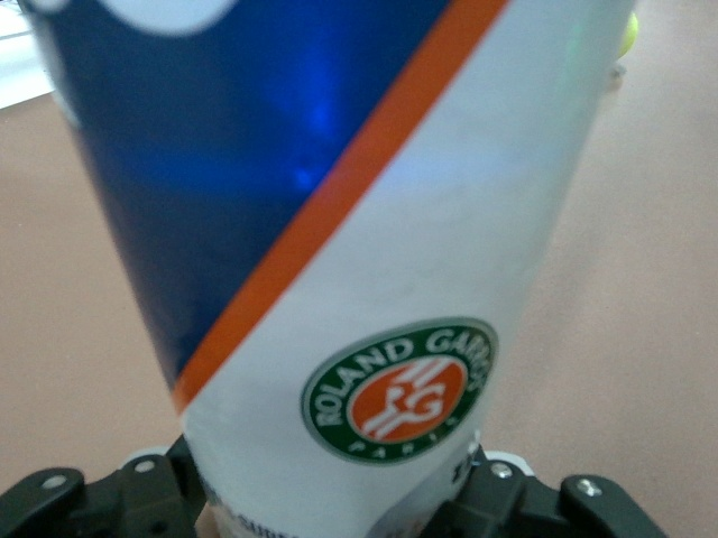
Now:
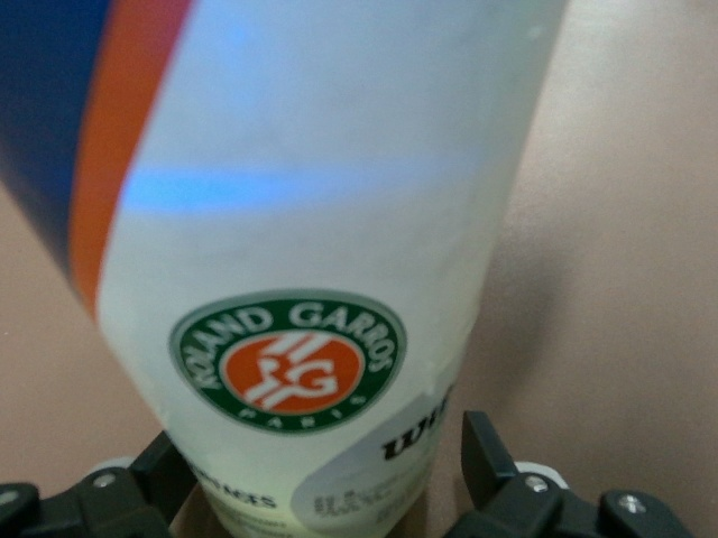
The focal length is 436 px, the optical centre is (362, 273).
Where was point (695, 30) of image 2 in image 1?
[680, 59]
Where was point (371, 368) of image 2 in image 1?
moved
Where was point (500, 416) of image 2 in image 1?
hidden
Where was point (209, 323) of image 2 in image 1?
moved
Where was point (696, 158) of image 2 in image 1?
[673, 194]
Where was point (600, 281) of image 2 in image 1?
[569, 324]
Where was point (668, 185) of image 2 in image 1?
[643, 222]
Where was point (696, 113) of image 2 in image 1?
[676, 146]
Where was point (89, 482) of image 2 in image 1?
on the gripper
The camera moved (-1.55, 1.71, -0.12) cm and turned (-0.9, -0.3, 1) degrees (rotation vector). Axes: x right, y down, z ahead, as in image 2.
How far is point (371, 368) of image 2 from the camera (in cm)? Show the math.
In image 1: it moved, so can't triangulate
Estimated depth ≈ 6.7 cm
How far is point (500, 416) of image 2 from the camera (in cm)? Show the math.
In image 1: hidden, so can't triangulate
Estimated depth ≈ 17.5 cm
